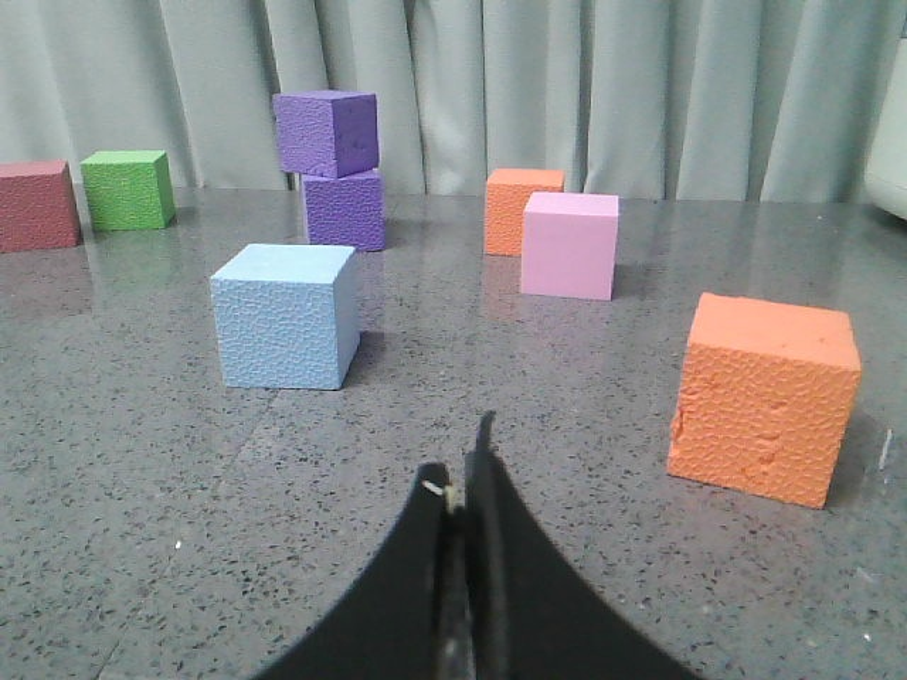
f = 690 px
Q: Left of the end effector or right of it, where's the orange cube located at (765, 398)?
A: I'd say right.
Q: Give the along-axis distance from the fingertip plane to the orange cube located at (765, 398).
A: Still 0.124m.
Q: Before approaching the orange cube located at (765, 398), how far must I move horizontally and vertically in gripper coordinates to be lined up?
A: You'd move 0.111m to the right and 0.041m down.
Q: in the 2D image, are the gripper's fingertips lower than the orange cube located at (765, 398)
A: Yes.
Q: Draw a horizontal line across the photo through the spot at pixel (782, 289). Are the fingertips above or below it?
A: The fingertips appear below the spot at pixel (782, 289) in the photo.
